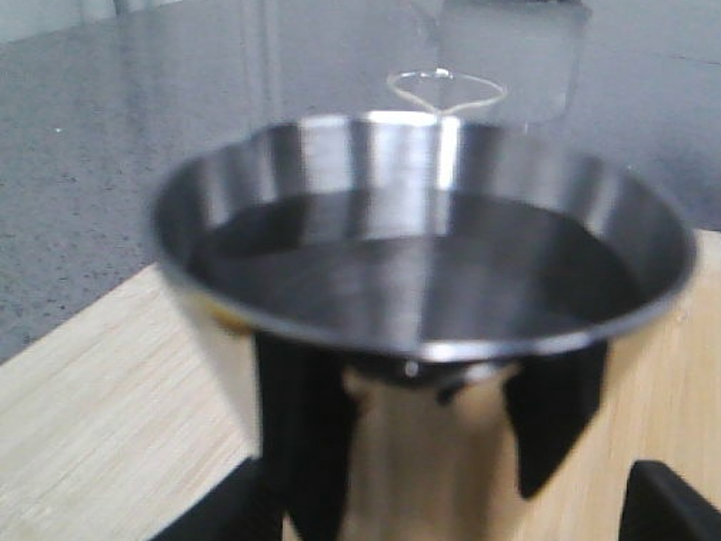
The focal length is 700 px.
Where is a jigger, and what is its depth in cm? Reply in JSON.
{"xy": [407, 290], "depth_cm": 8.2}
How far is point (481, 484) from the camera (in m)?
0.064
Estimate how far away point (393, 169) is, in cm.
8.4
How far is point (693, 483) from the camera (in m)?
0.196
